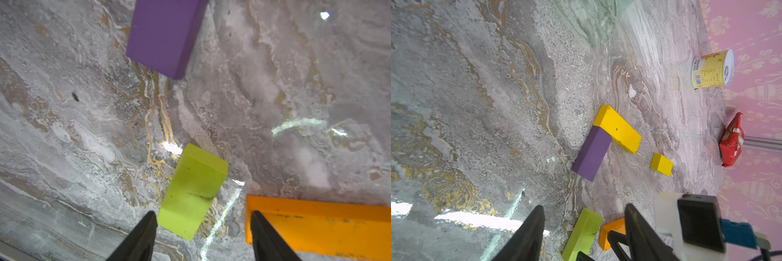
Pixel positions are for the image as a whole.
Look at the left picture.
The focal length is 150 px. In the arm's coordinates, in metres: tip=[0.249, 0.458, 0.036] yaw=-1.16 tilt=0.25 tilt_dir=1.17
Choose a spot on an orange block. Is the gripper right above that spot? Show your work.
Orange block: at (325, 231)
Where the gripper would land: (204, 212)
Gap right in the image ~ 0.073 m
Gap up in the image ~ -0.002 m
Image right, in the arm's axes = (cos(yaw), sin(yaw)) = (cos(-1.16), sin(-1.16)) = (0.399, -0.917)
Image up, in the arm's axes = (-sin(yaw), cos(yaw)) = (0.917, 0.399)
Move = gap right * image right + gap up * image up = 0.073 * (0.399, -0.917) + (-0.002) * (0.917, 0.399) = (0.027, -0.068) m
Target = tip + move = (0.249, 0.458) + (0.027, -0.068) = (0.276, 0.390) m
Distance to move = sqrt(0.027**2 + (-0.068)**2) = 0.073 m
Lined up (within 0.02 m)? 0.073 >= 0.02, so no
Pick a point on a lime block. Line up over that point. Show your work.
Lime block: at (194, 191)
Where the gripper would land: (204, 212)
Gap right in the image ~ -0.007 m
Gap up in the image ~ 0.015 m
Image right, in the arm's axes = (cos(yaw), sin(yaw)) = (cos(-1.16), sin(-1.16)) = (0.399, -0.917)
Image up, in the arm's axes = (-sin(yaw), cos(yaw)) = (0.917, 0.399)
Move = gap right * image right + gap up * image up = -0.007 * (0.399, -0.917) + 0.015 * (0.917, 0.399) = (0.011, 0.012) m
Target = tip + move = (0.249, 0.458) + (0.011, 0.012) = (0.260, 0.470) m
Distance to move = sqrt(0.011**2 + 0.012**2) = 0.016 m
Lined up to begin with (within 0.02 m)? 0.016 < 0.02, so yes
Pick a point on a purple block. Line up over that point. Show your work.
Purple block: at (162, 35)
Where the gripper would land: (204, 212)
Gap right in the image ~ -0.020 m
Gap up in the image ~ 0.097 m
Image right, in the arm's axes = (cos(yaw), sin(yaw)) = (cos(-1.16), sin(-1.16)) = (0.399, -0.917)
Image up, in the arm's axes = (-sin(yaw), cos(yaw)) = (0.917, 0.399)
Move = gap right * image right + gap up * image up = -0.020 * (0.399, -0.917) + 0.097 * (0.917, 0.399) = (0.081, 0.057) m
Target = tip + move = (0.249, 0.458) + (0.081, 0.057) = (0.330, 0.515) m
Distance to move = sqrt(0.081**2 + 0.057**2) = 0.099 m
Lined up to begin with (within 0.02 m)? 0.099 >= 0.02, so no
